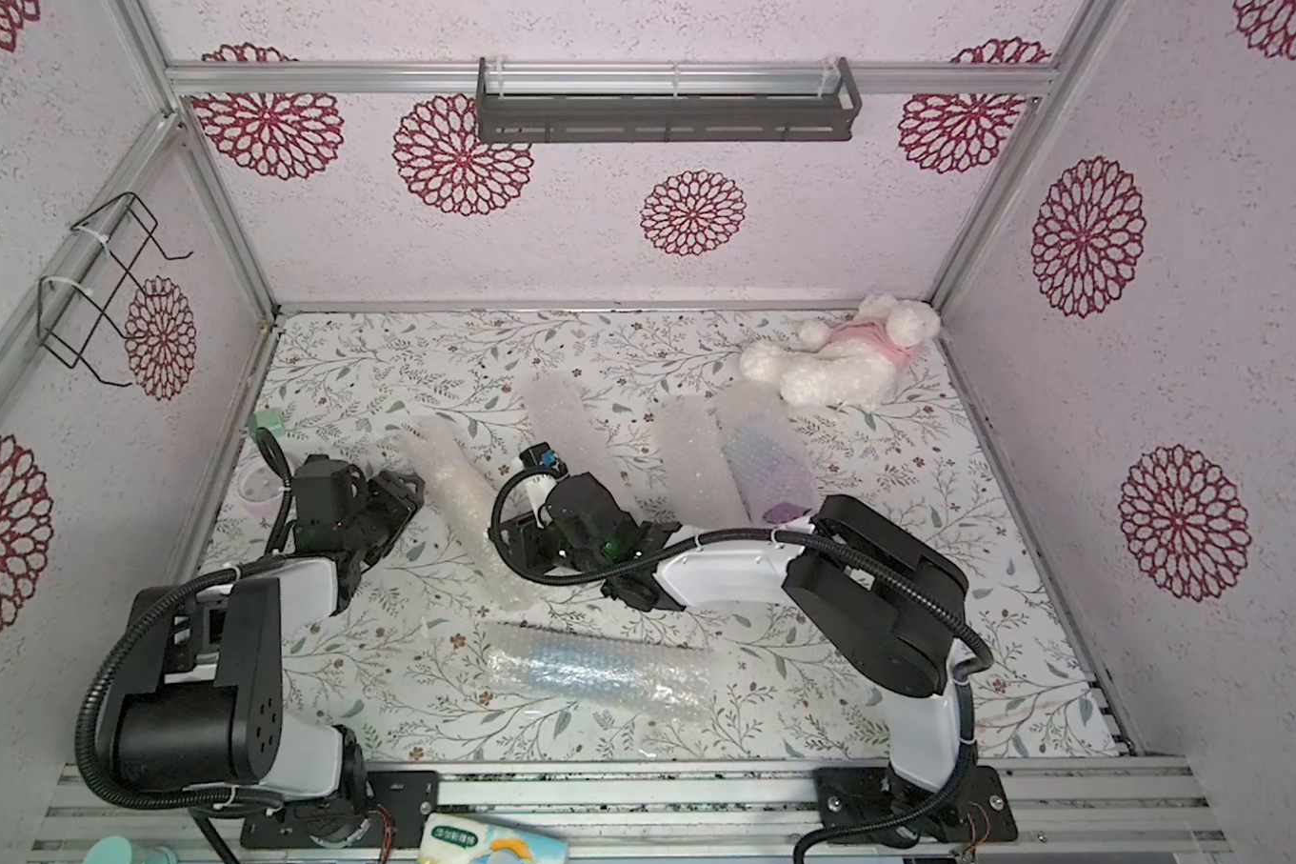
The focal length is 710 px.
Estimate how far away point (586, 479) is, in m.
0.737
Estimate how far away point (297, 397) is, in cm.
112.1
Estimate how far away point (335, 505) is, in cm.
75.3
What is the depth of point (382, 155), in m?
1.053
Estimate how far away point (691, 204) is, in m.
1.137
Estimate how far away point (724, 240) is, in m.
1.195
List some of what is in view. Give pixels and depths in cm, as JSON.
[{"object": "bubble wrapped purple vase", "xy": [770, 463], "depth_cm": 93.0}, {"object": "bubble wrapped item front", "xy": [678, 678], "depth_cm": 80.3}, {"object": "white pink plush toy", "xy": [842, 366], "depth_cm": 101.0}]
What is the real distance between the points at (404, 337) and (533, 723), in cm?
64.7
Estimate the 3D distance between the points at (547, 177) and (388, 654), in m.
0.709
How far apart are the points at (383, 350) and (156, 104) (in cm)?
46.3
